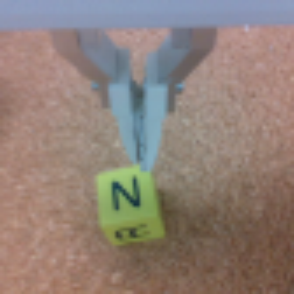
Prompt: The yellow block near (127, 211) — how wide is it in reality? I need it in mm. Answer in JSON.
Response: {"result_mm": 31}

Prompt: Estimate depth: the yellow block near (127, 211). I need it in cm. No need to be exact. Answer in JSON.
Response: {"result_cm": 20}

